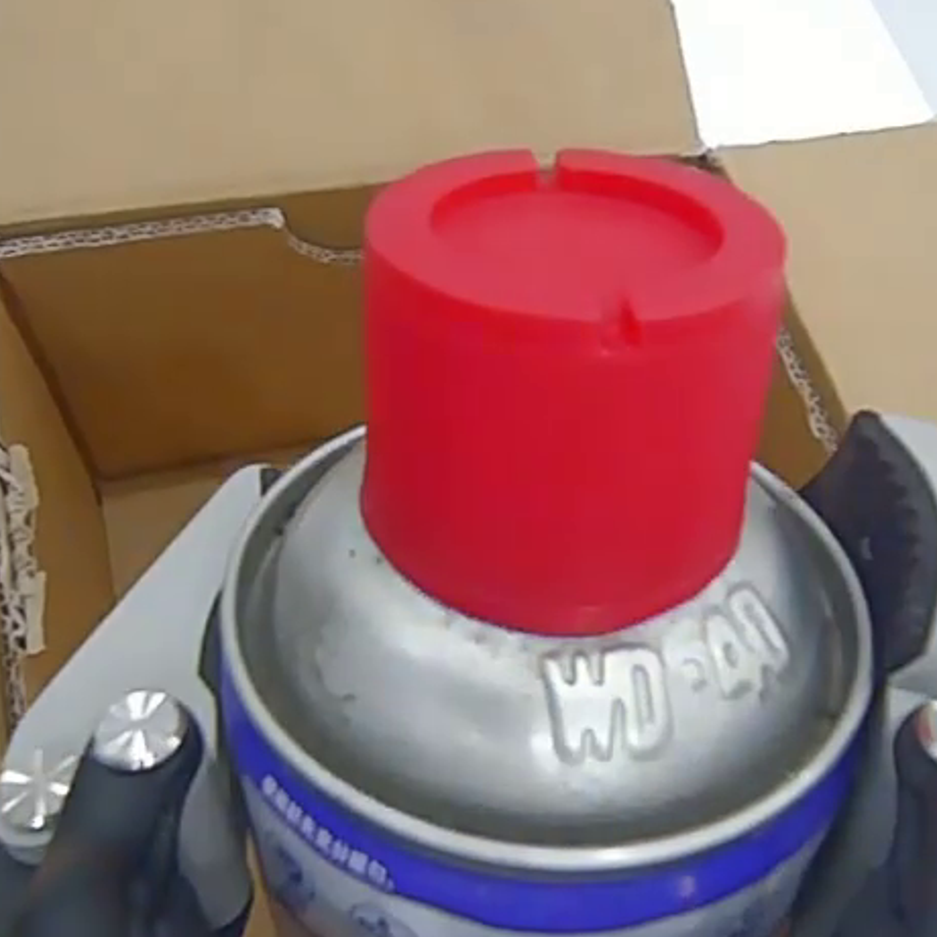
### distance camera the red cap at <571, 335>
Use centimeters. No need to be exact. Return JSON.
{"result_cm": 7}

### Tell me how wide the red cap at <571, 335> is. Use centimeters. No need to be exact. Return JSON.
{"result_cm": 3}

